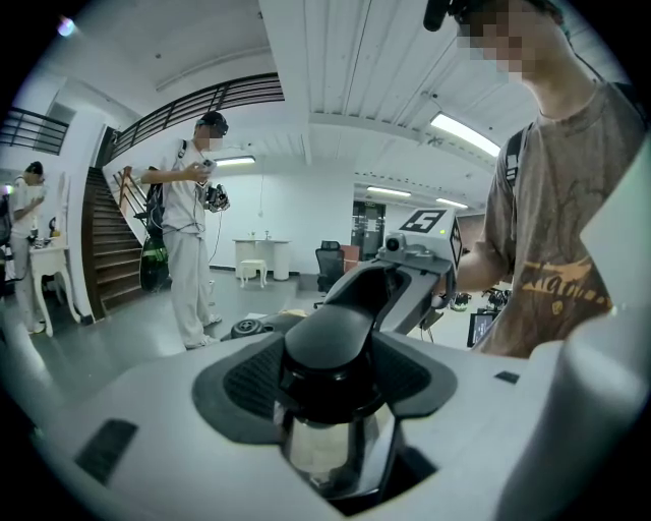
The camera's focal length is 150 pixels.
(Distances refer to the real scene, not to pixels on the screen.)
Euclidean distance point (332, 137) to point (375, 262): 2.89 metres
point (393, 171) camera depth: 3.22 metres
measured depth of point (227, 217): 2.98 metres
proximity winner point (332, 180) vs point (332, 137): Point (332, 137)
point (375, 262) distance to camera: 0.21 metres
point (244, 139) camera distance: 2.18 metres
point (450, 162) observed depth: 2.24 metres
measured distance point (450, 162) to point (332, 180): 2.48 metres
